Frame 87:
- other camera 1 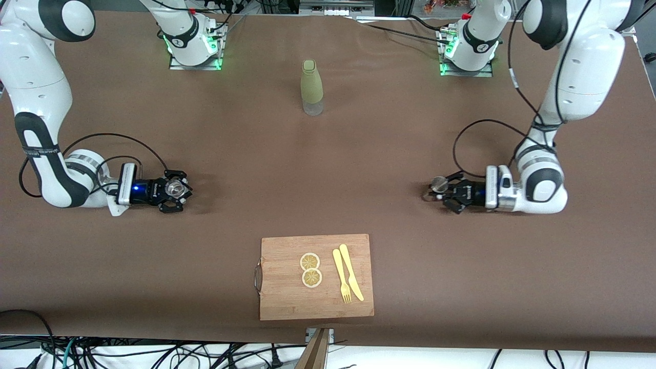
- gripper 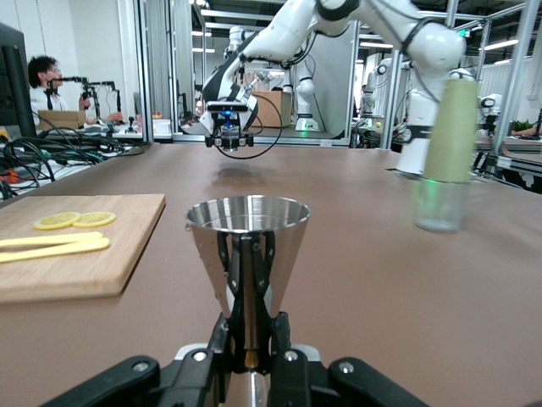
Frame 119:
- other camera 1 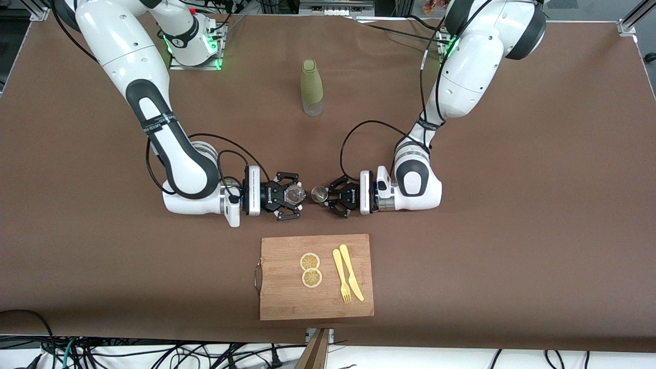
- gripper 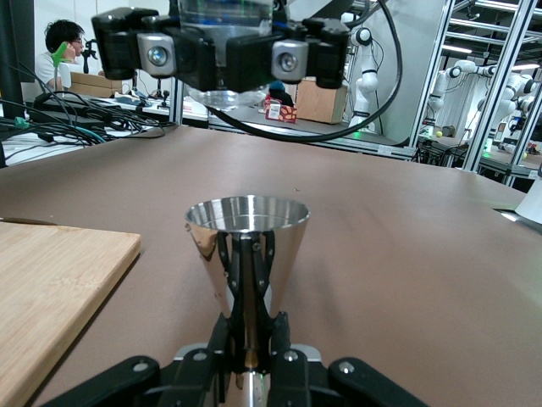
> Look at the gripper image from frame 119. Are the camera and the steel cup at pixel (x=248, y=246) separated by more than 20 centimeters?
nope
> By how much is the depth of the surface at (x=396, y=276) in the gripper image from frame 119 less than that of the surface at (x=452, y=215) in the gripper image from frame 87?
16.1 centimeters
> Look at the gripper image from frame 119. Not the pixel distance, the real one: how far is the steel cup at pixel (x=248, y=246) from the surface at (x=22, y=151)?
about 70.9 centimeters
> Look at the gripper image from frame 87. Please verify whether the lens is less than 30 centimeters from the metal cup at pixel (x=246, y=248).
yep
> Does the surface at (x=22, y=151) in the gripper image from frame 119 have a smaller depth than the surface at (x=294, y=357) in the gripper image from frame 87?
nope
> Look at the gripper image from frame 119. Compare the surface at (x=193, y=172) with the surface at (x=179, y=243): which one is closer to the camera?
the surface at (x=179, y=243)
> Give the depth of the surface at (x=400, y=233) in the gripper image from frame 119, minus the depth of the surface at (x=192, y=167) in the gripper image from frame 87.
-53.0 centimeters
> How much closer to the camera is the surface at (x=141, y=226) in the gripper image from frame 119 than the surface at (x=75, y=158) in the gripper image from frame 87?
66.6 centimeters
